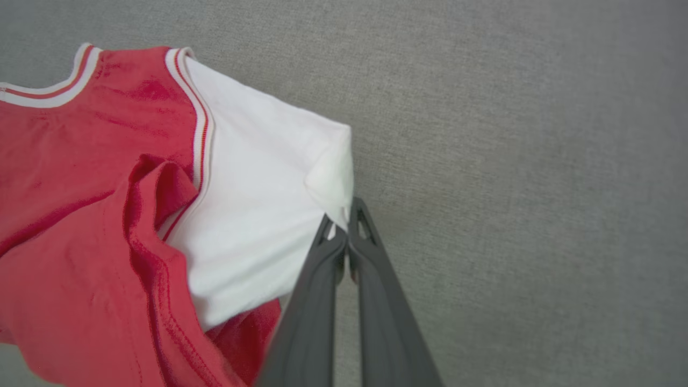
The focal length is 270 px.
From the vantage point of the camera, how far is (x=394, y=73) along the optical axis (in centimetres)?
18.3

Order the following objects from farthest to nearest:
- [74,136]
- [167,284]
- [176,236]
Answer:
[74,136] > [176,236] > [167,284]

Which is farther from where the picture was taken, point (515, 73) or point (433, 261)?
point (515, 73)

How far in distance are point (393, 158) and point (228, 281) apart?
0.386 feet

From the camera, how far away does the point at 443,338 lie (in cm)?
14.7

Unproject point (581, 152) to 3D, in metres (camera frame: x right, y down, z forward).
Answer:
(0.152, -0.024, 0.161)

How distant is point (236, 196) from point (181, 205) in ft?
0.122

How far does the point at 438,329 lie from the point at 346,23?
8.61 inches

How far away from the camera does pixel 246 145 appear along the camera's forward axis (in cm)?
15.5

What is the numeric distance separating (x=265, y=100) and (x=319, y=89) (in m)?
0.053

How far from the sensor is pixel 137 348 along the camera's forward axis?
117mm

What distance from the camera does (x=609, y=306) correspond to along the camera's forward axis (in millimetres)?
143

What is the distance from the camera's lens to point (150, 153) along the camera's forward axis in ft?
0.544

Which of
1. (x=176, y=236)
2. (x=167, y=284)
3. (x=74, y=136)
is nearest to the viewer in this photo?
(x=167, y=284)

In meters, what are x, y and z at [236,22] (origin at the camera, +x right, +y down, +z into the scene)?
(-0.085, -0.135, 0.207)

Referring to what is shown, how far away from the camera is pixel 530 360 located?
0.464 ft

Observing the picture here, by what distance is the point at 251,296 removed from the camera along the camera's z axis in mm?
133

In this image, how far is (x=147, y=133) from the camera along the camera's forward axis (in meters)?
0.171

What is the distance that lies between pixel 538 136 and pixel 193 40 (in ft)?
0.863

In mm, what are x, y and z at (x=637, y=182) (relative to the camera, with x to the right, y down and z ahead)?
(185, -5, 155)

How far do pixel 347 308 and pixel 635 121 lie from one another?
22.4 cm

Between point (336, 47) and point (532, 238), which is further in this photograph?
point (336, 47)

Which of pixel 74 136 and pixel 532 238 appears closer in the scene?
pixel 532 238
